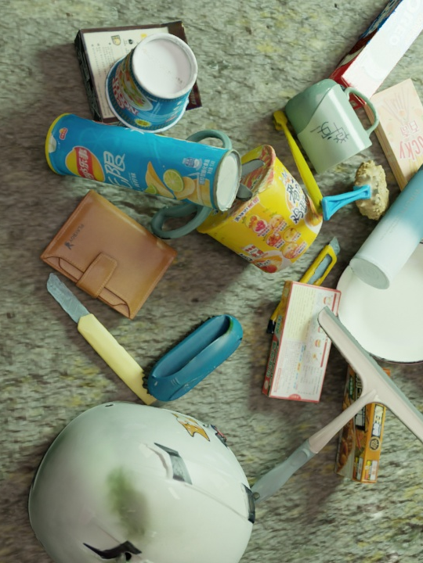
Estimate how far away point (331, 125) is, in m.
0.933
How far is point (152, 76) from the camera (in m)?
0.760
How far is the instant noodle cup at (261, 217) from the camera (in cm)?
90.5
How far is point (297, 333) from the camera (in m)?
0.950
